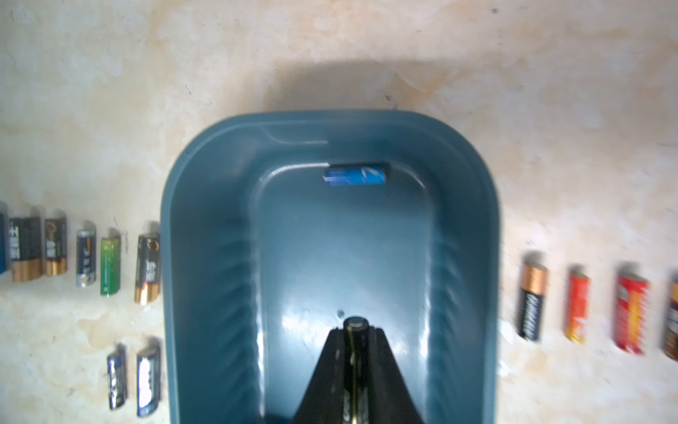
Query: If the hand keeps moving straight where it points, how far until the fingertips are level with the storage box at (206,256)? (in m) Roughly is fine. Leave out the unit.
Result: 0.05
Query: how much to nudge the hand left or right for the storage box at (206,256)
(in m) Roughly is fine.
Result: left: 0.09
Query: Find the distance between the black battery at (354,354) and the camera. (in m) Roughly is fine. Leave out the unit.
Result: 0.08
